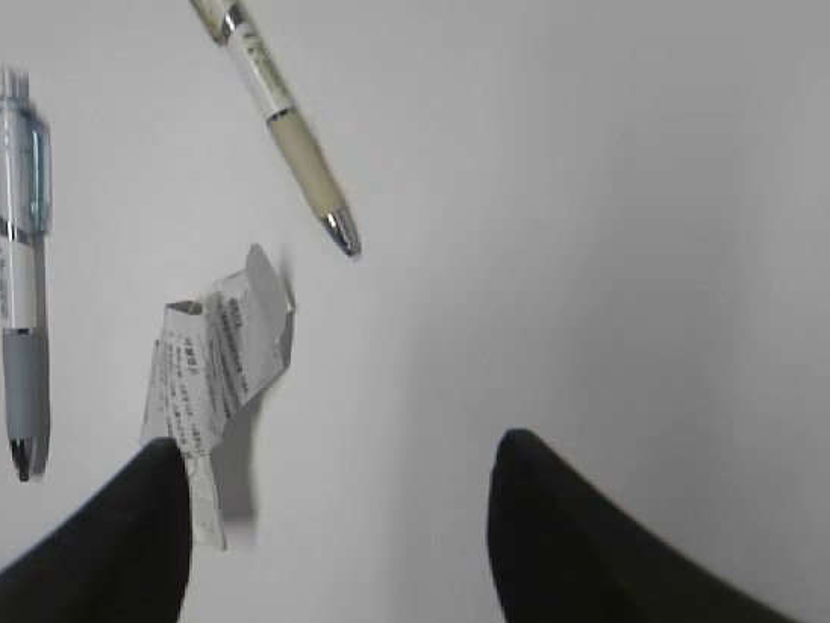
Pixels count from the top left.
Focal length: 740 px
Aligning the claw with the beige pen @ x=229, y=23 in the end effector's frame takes 3 cm left and 6 cm up.
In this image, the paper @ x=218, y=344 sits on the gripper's left.
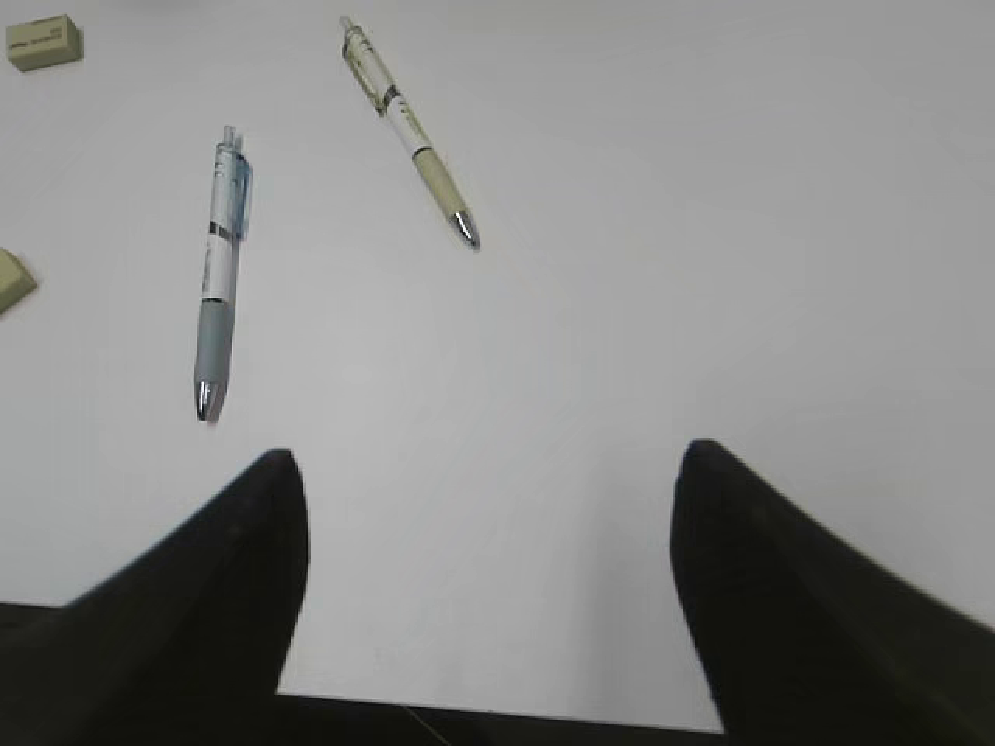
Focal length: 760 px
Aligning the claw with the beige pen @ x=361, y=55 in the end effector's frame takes 6 cm left and 5 cm up.
